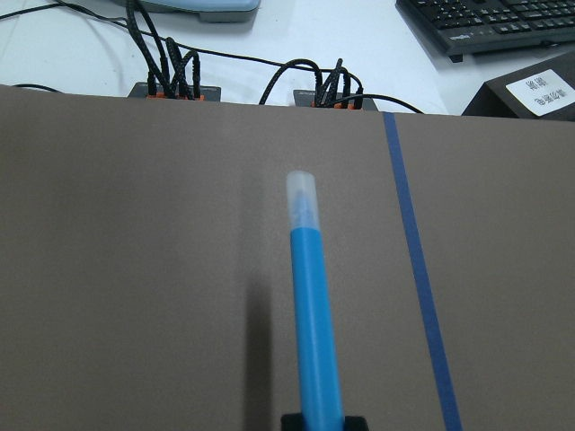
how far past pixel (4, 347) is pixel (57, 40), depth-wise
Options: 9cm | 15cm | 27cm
27cm
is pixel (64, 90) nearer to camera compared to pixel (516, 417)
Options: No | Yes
No
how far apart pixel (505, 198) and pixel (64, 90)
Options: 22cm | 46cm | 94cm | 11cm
46cm
